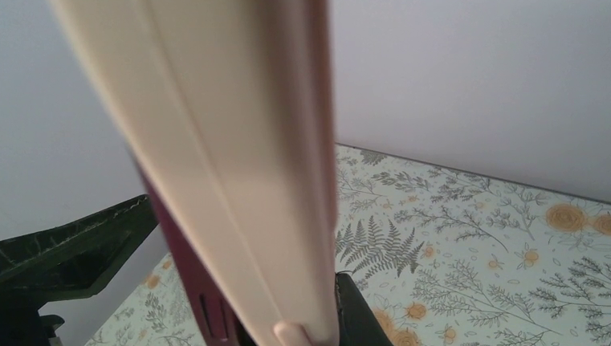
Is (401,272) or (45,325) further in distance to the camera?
(401,272)

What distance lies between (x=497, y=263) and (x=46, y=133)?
725 millimetres

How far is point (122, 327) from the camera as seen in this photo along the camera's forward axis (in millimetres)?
637

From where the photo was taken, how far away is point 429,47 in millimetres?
394

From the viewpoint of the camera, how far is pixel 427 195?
518 millimetres

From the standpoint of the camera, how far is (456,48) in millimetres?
372

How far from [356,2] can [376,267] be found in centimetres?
34.6

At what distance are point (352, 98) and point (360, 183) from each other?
147 mm

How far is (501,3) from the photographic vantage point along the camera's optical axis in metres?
0.306

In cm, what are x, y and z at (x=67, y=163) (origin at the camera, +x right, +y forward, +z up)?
(-43.1, 62.7, 1.7)

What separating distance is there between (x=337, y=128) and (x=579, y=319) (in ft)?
1.483

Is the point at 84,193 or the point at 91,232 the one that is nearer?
the point at 91,232

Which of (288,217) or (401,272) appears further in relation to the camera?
(401,272)

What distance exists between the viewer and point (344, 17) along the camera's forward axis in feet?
1.450

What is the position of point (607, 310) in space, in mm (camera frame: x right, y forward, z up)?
(295, 328, -134)

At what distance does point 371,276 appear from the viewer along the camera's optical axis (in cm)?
47.2

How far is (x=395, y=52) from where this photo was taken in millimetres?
433

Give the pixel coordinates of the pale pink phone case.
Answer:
(211, 138)
